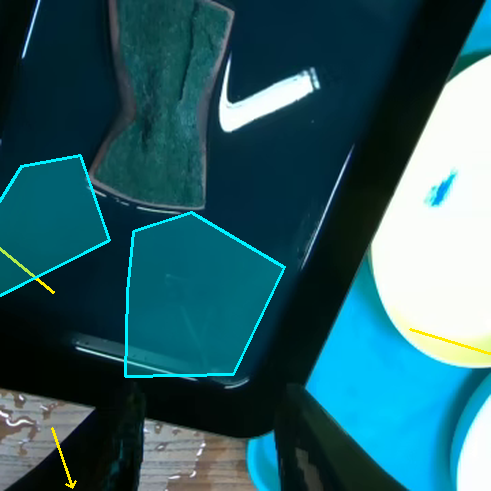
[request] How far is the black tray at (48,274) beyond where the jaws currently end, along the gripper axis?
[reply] 12.3 cm more.
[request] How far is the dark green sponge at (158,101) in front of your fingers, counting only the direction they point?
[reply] I'd say 12.7 cm.
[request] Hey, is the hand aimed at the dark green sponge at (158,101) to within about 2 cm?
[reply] No
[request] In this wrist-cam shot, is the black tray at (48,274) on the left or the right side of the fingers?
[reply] Left, I think.
